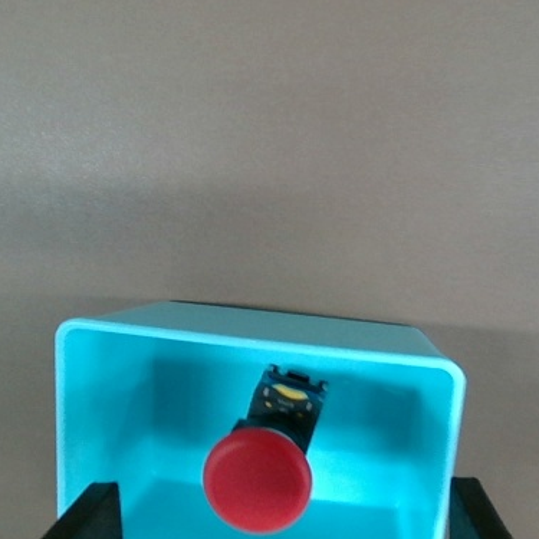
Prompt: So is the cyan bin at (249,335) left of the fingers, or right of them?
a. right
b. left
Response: b. left

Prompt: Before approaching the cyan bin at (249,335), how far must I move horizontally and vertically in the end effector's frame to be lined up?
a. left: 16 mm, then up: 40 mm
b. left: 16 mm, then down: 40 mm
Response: a. left: 16 mm, then up: 40 mm

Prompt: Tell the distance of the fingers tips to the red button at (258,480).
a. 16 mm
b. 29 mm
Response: b. 29 mm

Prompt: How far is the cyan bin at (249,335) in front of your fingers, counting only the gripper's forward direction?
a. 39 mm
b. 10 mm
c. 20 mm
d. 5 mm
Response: a. 39 mm

